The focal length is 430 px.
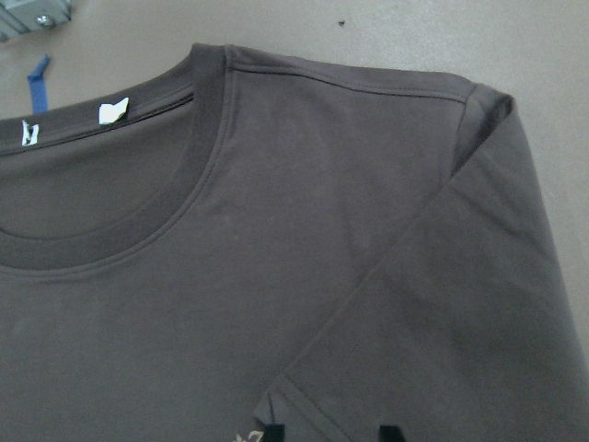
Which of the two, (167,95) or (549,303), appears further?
(167,95)

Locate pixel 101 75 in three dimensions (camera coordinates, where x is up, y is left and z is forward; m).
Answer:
(0.086, 0.115, 0.253)

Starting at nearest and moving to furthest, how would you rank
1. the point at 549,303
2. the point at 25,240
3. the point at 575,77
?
the point at 549,303 < the point at 575,77 < the point at 25,240

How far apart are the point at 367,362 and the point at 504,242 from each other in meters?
0.085

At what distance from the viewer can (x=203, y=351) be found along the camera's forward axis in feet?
0.681

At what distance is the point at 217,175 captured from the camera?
0.228 metres

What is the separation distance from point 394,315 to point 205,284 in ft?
0.308

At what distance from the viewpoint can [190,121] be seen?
0.238m

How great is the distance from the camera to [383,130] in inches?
8.66

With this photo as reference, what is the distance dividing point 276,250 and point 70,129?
144 millimetres

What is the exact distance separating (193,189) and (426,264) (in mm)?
125

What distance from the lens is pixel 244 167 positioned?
0.227 m

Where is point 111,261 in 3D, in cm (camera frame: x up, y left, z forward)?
(-2.2, 9.8, 22.6)

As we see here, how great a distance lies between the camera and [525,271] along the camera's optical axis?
0.638ft

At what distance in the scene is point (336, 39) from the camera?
0.780 ft

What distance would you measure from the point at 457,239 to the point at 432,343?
49 millimetres

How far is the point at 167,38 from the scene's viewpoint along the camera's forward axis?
252 mm

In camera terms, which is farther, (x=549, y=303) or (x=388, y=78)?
(x=388, y=78)

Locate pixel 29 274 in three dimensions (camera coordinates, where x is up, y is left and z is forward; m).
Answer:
(-0.030, 0.145, 0.231)

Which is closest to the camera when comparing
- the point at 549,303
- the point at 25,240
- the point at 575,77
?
the point at 549,303

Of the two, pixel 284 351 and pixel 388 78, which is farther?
pixel 388 78

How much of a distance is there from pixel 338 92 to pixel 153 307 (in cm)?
14.8

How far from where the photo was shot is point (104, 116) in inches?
9.63
